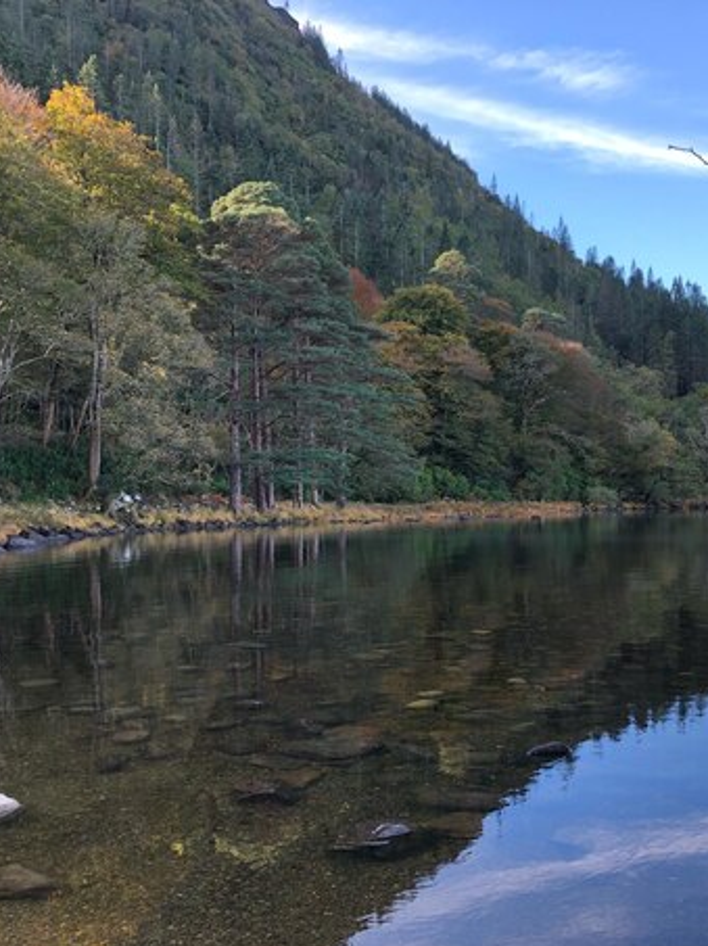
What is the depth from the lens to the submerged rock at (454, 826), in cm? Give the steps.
Edge pixels: (427, 823), (482, 827)
True span across the view ~ 34.5 cm
Span in the image = sqrt((482 - 427)**2 + (827 - 823)**2) = 55 px
Focal length ~ 860 px
Distance = focal length * true span / span in the image = 860 * 34.5 / 55 = 539.5 cm
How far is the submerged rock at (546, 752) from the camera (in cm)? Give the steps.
Edge pixels: (526, 754), (572, 748)
True span across the view ~ 36.8 cm
Span in the image = sqrt((572 - 526)**2 + (754 - 748)**2) = 46 px
Distance = focal length * true span / span in the image = 860 * 36.8 / 46 = 688.0 cm
